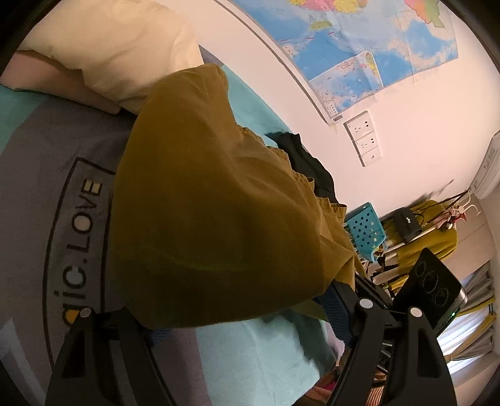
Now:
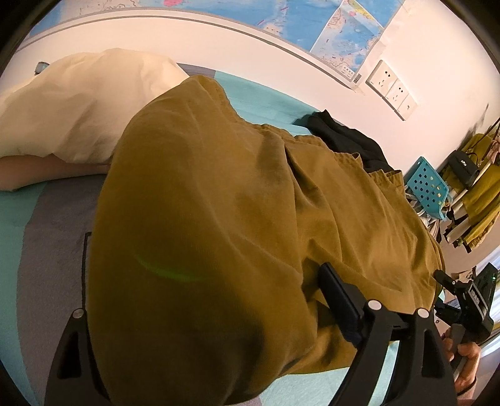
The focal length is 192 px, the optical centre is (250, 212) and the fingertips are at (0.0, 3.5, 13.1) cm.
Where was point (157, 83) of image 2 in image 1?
[181, 53]
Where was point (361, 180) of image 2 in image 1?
[309, 199]
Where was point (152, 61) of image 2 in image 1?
[186, 33]
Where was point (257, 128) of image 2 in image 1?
[240, 128]
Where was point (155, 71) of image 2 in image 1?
[184, 42]
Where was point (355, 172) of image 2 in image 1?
[305, 191]
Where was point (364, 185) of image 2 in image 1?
[310, 205]
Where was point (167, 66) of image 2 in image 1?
[193, 42]
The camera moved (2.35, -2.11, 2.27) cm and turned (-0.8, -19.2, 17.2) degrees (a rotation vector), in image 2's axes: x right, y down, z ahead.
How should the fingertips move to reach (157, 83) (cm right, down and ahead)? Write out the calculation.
Match in image 1: (181, 53)
Lens distortion: too large to triangulate
Depth: about 14.7 cm
Right of the camera: about -9.6 cm
Down from the camera: about -13.3 cm
From the fingertips = (right, down, depth) - fingertips = (-9.6, -13.3, 14.7) - (0.0, 3.5, 13.1) = (-9.6, -16.8, 1.6) cm
Between the fingers? no
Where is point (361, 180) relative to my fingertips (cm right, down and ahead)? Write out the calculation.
Match in image 1: (309, 199)
Lens distortion: too large to triangulate
Depth: about 21.3 cm
Right of the camera: about 14.2 cm
Down from the camera: about -4.0 cm
From the fingertips = (right, down, depth) - fingertips = (14.2, -4.0, 21.3) - (0.0, 3.5, 13.1) = (14.2, -7.5, 8.2) cm
Between the fingers? no
